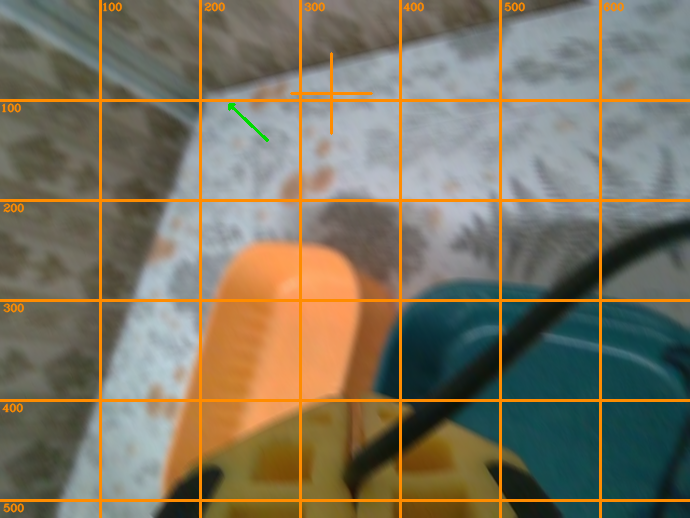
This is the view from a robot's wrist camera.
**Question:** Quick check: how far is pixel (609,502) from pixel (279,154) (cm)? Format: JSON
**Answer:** {"estimate_cm": 42.7}

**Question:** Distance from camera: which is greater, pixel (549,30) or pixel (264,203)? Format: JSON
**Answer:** {"estimate": "pixel (264,203)"}

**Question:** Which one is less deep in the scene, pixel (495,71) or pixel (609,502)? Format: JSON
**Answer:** {"estimate": "pixel (609,502)"}

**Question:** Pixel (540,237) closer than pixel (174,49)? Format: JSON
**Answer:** {"estimate": true}

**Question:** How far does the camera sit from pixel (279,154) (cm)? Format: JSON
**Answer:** {"estimate_cm": 49.0}

